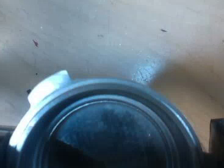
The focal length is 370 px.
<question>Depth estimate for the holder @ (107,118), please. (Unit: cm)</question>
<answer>11.9</answer>
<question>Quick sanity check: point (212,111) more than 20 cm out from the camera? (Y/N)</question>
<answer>Y</answer>
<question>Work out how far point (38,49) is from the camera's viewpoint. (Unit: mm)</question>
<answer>293</answer>
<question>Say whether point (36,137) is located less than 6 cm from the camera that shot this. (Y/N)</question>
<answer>N</answer>
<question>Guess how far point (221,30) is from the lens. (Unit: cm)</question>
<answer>25.9</answer>
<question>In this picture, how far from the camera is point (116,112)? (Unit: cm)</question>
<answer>12.0</answer>
